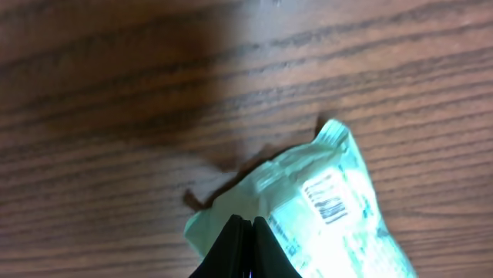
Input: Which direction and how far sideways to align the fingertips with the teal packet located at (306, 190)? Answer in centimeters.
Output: Probably 2.4 centimeters to the right.
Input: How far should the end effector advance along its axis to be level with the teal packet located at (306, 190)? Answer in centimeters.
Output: 0.9 centimeters from the fingertips.
